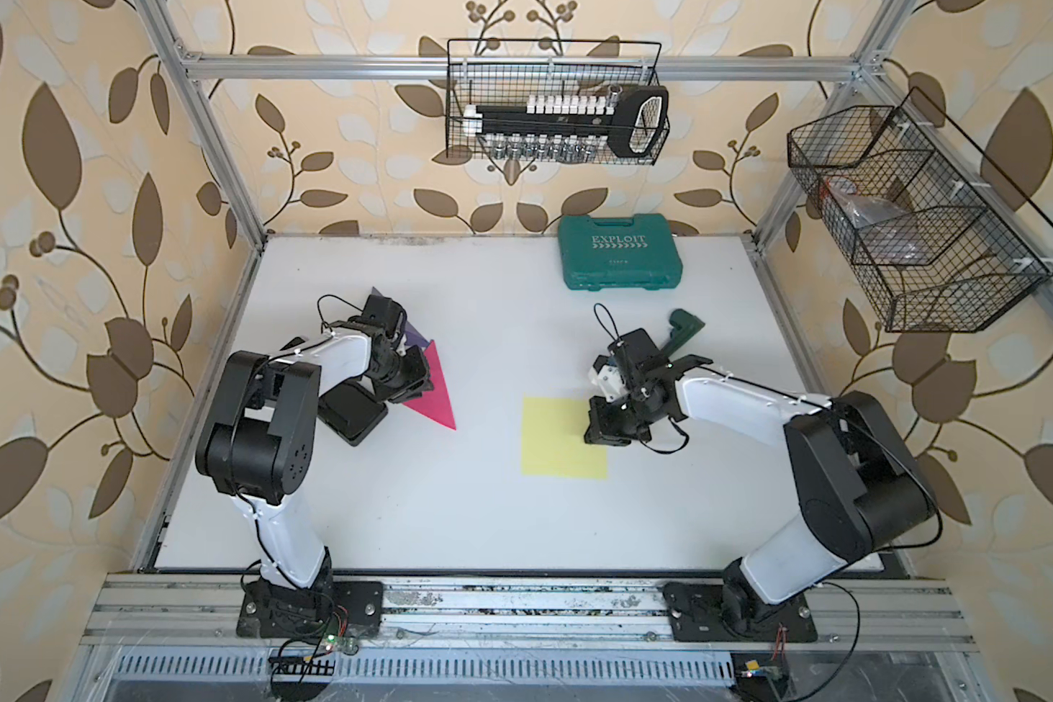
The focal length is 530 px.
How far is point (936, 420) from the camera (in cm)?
79.5
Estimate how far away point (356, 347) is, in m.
0.681
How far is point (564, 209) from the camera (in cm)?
121.8
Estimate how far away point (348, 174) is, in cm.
114.3
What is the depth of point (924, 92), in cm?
78.8
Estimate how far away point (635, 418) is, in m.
0.778
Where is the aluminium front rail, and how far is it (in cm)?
(569, 612), 75.9 cm
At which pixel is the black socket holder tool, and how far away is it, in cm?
(626, 121), 85.5 cm
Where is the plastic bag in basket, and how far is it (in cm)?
(884, 231), 71.1 cm
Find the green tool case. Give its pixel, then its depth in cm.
(619, 250), 113.8 cm
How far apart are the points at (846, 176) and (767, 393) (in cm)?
53.4
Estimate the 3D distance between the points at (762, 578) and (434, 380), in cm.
58.3
